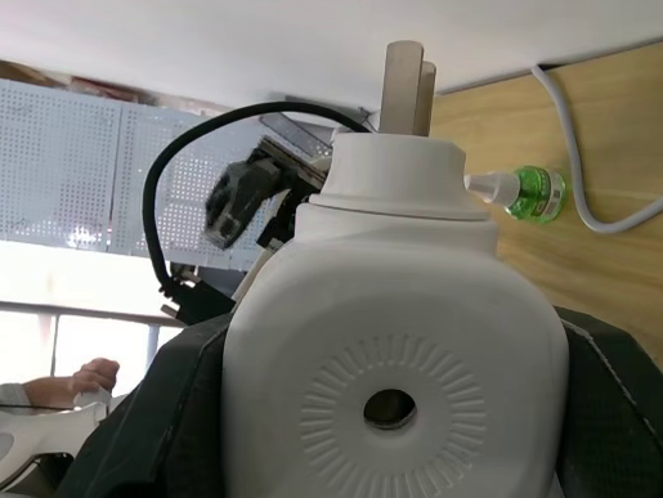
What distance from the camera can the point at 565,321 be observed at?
8.4 cm

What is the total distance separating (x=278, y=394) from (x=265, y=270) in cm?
2.0

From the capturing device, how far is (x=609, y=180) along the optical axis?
1.162 ft

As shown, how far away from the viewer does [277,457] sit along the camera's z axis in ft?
0.255

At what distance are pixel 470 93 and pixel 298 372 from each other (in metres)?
0.569

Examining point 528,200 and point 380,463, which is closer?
point 380,463

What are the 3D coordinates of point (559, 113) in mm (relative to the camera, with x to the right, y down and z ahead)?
(186, -110, 408)

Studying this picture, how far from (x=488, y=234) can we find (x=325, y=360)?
3.3 centimetres

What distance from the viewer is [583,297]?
360 millimetres

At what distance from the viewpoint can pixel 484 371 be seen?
7.5 cm

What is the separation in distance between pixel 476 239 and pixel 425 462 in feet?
0.121

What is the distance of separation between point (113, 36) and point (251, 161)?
60.5 centimetres

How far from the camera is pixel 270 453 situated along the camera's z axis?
0.077m

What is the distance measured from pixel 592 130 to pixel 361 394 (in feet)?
1.228

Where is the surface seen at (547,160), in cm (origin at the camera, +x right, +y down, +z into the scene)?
(18.3, -7.5, 42.4)

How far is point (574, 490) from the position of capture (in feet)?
0.246

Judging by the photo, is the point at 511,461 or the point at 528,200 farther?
the point at 528,200

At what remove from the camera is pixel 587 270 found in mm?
360

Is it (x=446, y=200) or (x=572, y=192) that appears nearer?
(x=446, y=200)

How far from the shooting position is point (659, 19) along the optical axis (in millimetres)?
308

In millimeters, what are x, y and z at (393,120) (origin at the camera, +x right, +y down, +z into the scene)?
(11, -23, 92)
